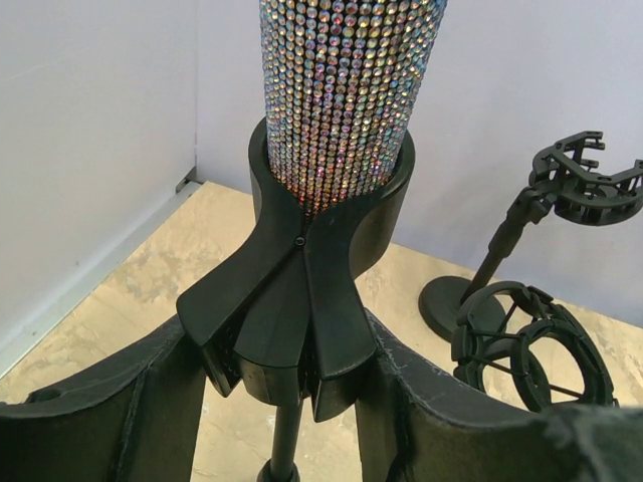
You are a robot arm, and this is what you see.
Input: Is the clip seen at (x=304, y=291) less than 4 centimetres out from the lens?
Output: No
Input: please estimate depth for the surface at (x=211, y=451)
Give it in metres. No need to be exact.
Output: 0.05 metres
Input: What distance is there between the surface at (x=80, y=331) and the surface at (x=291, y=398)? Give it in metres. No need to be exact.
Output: 0.42 metres
